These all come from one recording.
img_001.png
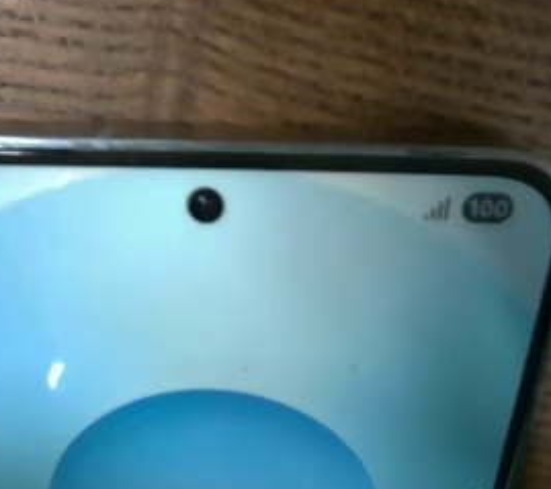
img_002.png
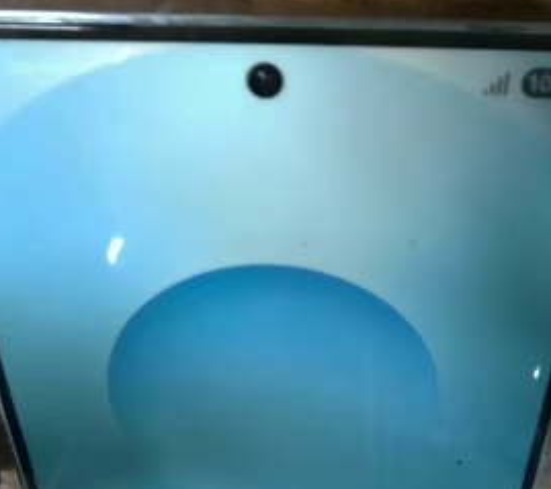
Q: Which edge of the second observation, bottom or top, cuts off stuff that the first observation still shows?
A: Top.
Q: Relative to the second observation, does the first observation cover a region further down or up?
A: Up.
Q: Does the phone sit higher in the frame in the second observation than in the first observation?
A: Yes.
